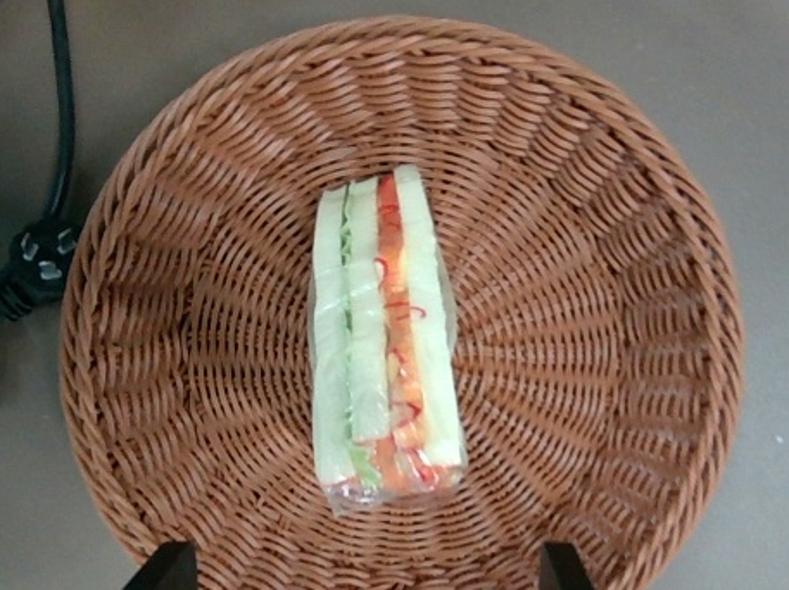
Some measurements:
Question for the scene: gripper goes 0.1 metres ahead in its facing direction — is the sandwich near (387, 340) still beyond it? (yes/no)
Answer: no
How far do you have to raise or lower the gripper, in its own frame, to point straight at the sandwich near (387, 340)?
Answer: up 0.041 metres
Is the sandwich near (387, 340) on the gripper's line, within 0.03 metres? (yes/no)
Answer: no
